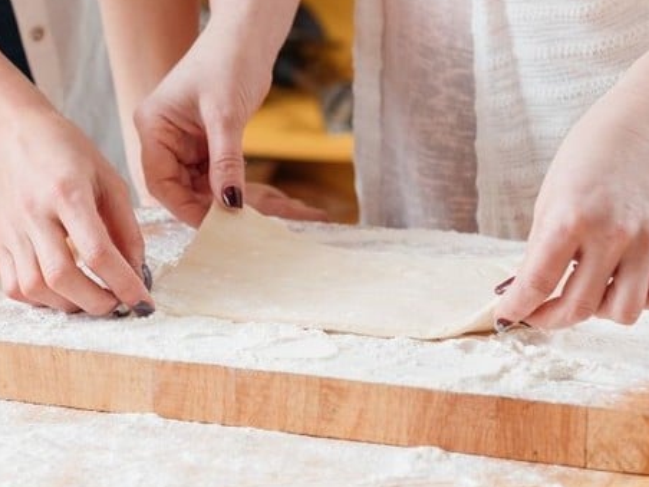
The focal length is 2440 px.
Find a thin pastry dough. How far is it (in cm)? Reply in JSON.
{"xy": [326, 282], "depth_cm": 164.9}
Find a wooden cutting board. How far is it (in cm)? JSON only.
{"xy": [359, 401], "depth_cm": 145.6}
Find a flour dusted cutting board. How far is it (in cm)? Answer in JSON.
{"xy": [372, 378], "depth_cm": 146.2}
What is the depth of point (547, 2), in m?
1.846
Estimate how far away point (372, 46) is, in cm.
199.2
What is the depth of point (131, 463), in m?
1.437
